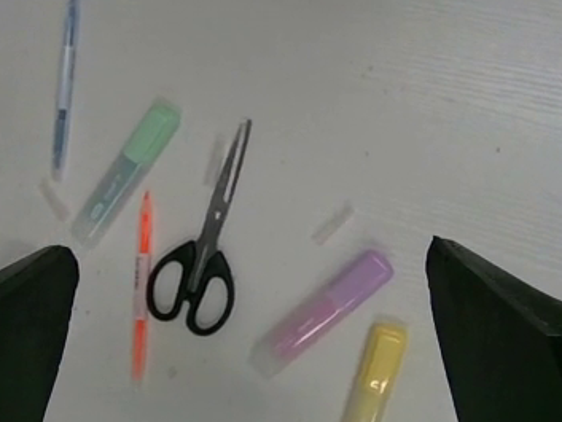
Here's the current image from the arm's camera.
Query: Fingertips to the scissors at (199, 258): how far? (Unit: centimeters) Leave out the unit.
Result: 30.9
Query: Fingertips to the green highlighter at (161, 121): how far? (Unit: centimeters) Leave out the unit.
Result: 31.2
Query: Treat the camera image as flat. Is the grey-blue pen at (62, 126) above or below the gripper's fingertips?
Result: above
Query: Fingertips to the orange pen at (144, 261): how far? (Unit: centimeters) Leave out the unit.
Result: 32.5
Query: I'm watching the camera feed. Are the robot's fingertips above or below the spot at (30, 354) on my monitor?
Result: above
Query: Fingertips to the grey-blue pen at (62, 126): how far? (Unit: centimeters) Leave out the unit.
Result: 36.5
